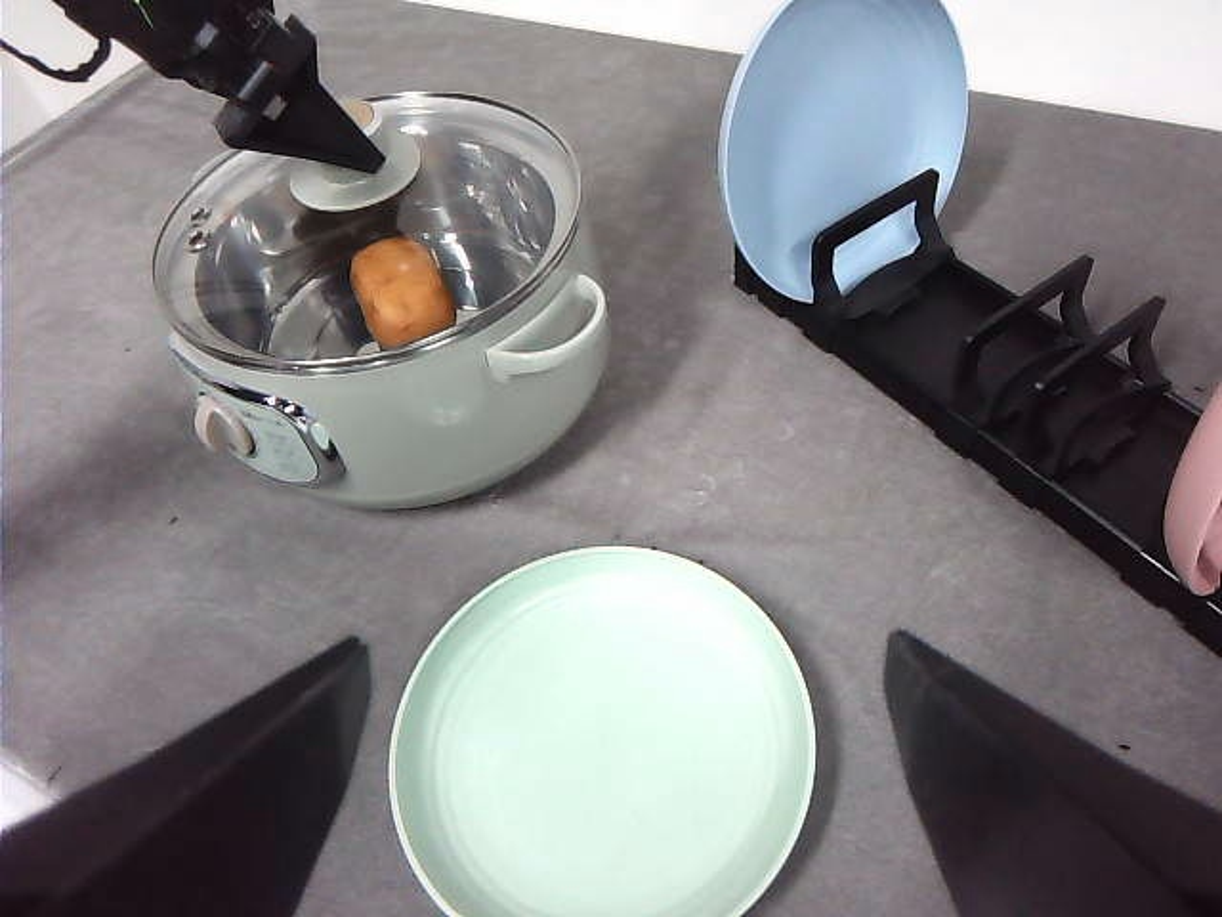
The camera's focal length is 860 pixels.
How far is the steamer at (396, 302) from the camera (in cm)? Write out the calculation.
Physical size ~ 22.4 cm
Edge pixels: (173, 358), (583, 256)
Apparent size = sqrt((583 - 173)**2 + (358 - 256)**2) = 422 px
Depth = focal length * physical size / apparent size = 860 * 22.4 / 422 = 45.6 cm
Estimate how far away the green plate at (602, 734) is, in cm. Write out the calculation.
Physical size ~ 20.1 cm
Edge pixels: (392, 731), (814, 731)
Apparent size = 814 - 392 = 422 px
Depth = focal length * physical size / apparent size = 860 * 20.1 / 422 = 41.0 cm
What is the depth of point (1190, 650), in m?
0.434
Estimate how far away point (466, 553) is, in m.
0.507
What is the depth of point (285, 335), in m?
0.541
